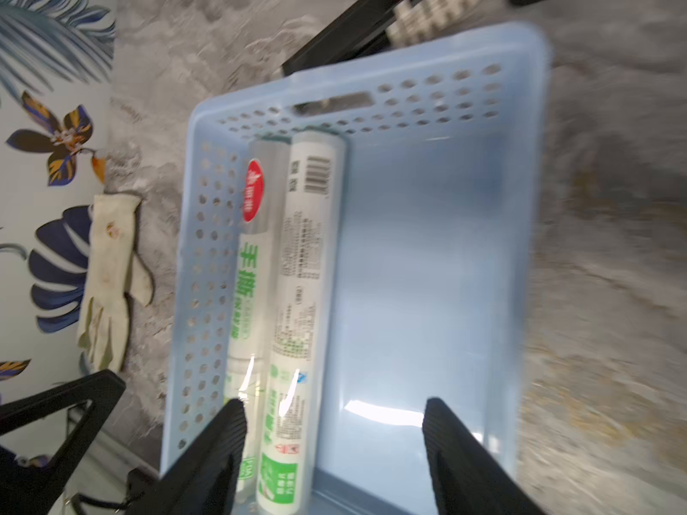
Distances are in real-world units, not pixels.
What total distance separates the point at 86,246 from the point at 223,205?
0.40 metres

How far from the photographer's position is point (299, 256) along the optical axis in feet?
0.80

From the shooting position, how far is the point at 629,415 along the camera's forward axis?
177 mm

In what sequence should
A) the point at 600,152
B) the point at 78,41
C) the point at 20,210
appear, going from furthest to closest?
the point at 78,41
the point at 20,210
the point at 600,152

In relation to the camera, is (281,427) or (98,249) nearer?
(281,427)

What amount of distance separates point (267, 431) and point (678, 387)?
28.0cm

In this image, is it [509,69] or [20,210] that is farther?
[20,210]

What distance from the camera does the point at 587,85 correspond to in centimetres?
19.2

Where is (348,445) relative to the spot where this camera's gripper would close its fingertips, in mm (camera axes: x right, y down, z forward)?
(5, 105, 160)

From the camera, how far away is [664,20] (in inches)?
6.99

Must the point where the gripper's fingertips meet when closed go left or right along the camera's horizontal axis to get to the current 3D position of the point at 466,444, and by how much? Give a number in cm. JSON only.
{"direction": "right", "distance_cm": 3.2}

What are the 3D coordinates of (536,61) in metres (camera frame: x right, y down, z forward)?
(0.098, -0.093, 0.146)

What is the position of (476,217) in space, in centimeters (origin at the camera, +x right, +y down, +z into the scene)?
(10.0, -2.8, 21.8)

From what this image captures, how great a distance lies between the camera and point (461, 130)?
22.2 cm

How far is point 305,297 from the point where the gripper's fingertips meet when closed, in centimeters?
15.1

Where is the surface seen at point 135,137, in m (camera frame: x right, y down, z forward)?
(-0.321, -0.173, 0.439)

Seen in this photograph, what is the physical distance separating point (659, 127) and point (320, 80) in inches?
8.34

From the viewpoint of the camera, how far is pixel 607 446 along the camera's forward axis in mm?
181

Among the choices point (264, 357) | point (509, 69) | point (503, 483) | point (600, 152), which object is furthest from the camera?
point (264, 357)

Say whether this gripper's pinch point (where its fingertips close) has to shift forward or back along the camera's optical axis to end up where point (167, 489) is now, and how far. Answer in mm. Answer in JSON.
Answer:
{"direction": "back", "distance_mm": 36}

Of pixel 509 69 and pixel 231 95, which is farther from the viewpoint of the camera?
pixel 231 95

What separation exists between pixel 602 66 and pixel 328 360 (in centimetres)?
28.7

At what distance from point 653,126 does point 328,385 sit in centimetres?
29.0

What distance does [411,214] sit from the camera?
0.786ft

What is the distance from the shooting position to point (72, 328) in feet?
1.62

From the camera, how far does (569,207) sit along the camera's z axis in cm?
19.4

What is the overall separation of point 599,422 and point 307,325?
0.668 feet
